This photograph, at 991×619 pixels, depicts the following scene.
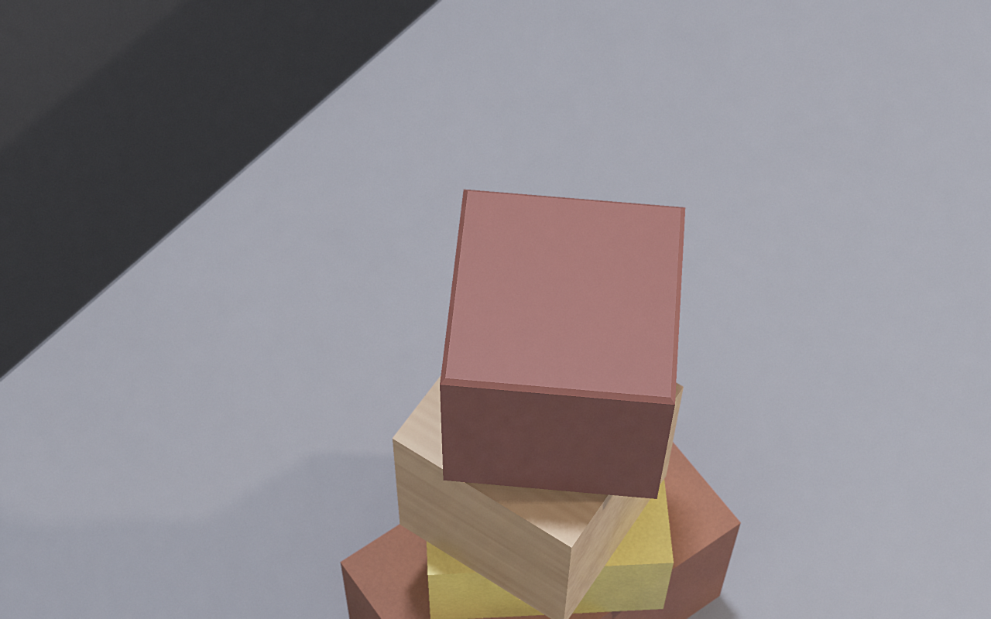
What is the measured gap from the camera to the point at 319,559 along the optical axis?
1.619 ft

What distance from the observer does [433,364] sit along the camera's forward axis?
0.522 meters

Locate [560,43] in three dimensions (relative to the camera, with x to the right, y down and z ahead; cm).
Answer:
(1.9, -7.9, 57.6)

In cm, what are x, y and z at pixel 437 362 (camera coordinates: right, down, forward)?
(-1.6, 1.4, 52.2)

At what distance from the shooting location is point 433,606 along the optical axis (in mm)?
430

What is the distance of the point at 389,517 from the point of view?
499 millimetres

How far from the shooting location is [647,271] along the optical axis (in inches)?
13.95

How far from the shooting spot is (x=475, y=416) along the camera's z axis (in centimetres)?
35.3

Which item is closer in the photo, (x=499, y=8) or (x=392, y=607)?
(x=392, y=607)

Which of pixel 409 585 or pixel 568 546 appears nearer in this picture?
pixel 568 546

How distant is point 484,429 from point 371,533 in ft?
0.483

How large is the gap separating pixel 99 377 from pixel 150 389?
0.047ft

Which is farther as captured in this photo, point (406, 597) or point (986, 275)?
point (986, 275)

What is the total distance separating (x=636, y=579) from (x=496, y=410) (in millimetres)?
88

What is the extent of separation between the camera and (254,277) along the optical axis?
535 millimetres

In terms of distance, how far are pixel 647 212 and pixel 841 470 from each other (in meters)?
0.170

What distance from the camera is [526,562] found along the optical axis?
0.392 metres
